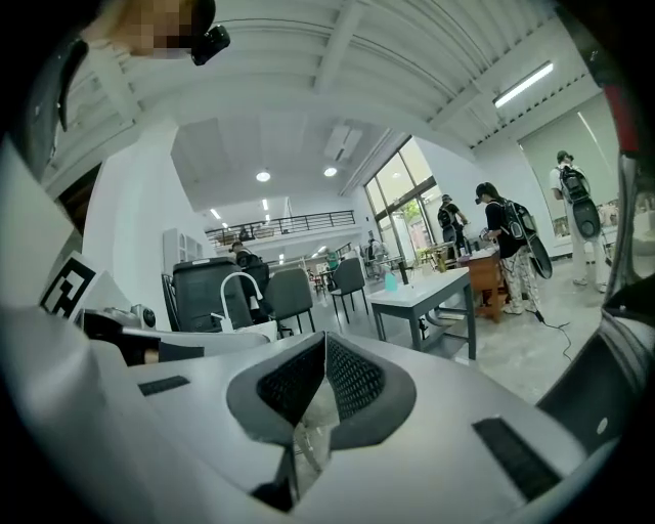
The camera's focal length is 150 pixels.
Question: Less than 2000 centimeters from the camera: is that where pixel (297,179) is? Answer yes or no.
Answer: Yes.

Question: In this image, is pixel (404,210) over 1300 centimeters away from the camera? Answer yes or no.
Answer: No.

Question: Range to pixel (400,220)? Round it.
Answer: 563 centimeters.

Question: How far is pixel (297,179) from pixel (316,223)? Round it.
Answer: 231 centimeters.

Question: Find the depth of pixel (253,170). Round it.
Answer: 582 centimeters.

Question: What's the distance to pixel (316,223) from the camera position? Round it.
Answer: 721 centimeters.

